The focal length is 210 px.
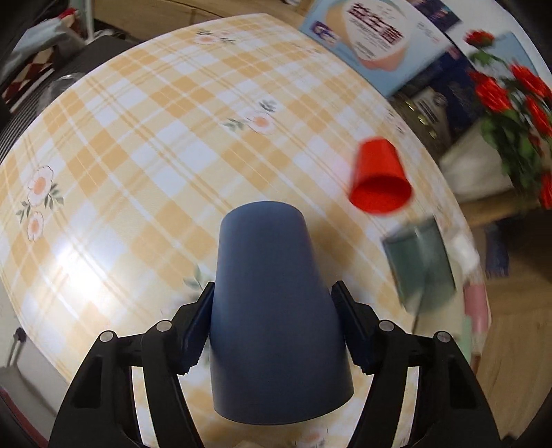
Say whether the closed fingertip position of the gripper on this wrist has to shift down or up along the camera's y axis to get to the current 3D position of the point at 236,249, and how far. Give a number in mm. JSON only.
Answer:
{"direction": "up", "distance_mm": 26}

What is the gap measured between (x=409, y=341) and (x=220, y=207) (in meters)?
0.153

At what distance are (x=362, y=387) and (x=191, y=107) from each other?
0.350 m

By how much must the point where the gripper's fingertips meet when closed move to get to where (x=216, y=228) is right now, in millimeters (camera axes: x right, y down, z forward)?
(-44, -35, 28)

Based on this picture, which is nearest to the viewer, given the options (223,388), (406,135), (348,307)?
(223,388)

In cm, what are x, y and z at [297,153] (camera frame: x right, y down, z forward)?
(2.3, -7.5, 20.3)

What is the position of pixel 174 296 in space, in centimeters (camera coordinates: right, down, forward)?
(-7.3, 4.9, 13.7)

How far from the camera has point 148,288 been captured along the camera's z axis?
0.427ft

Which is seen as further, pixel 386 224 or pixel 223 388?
pixel 386 224

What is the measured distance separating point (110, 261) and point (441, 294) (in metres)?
0.305

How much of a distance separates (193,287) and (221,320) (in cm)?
7.2

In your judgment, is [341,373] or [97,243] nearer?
[341,373]

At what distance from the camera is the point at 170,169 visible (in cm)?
15.3

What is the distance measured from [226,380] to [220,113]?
0.209 m

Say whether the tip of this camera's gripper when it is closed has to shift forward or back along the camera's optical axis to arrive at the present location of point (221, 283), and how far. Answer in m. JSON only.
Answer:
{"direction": "back", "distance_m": 0.038}

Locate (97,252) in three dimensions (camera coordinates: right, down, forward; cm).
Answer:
(-13.4, 1.8, 11.9)

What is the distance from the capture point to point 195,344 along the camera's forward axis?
0.248ft

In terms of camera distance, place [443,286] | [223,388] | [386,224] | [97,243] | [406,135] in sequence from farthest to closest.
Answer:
[406,135]
[386,224]
[443,286]
[97,243]
[223,388]

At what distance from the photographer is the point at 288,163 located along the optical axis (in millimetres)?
196

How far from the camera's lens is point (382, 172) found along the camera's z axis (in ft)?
0.552

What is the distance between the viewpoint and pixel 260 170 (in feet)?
0.601

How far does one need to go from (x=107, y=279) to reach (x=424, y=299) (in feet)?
0.955

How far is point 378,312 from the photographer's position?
202 millimetres

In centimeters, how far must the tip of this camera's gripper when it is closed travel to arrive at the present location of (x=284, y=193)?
8.7

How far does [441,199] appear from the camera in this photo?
0.324m

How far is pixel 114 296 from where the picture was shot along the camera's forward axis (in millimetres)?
118

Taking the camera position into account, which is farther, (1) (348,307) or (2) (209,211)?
(2) (209,211)
